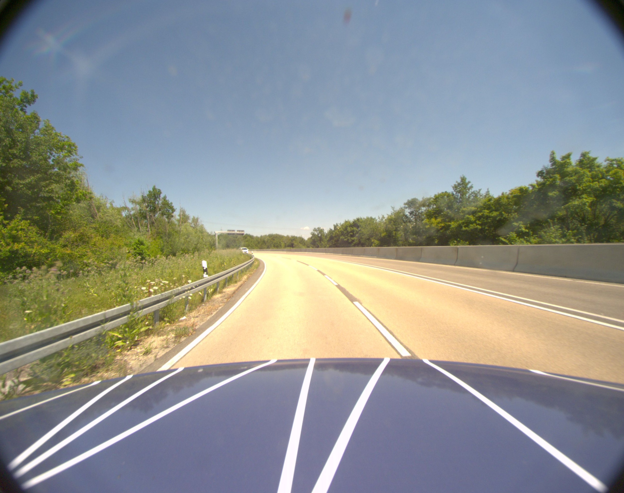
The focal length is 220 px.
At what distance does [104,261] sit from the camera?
1388 centimetres

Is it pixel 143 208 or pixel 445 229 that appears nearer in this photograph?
pixel 445 229

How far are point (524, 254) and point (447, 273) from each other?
299cm

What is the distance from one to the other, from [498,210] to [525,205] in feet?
8.00

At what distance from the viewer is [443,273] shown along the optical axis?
10976mm

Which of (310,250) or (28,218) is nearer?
(28,218)

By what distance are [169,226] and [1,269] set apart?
65.0 ft

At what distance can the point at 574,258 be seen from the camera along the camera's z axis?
7.72 meters

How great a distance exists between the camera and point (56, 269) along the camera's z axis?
32.3 feet

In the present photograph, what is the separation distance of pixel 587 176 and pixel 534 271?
509 inches

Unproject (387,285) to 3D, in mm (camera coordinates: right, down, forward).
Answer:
(2933, 1455, 8697)

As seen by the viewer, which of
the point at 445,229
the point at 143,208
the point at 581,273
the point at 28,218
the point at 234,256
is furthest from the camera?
the point at 143,208

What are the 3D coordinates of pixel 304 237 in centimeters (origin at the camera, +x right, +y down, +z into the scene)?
(-310, -417, 7996)

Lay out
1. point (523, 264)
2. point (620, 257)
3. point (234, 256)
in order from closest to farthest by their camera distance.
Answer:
point (620, 257) < point (523, 264) < point (234, 256)

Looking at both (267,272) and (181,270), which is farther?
(267,272)

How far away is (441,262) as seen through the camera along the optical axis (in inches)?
565

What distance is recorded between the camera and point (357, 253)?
1137 inches

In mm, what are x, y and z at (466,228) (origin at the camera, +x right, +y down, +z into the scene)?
(14520, -1906, 20738)

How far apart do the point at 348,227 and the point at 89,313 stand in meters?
45.4

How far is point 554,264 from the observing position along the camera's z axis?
27.3ft

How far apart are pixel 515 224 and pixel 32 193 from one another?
30787mm

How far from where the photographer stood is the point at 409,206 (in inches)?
1318

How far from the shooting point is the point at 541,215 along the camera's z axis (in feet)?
54.6
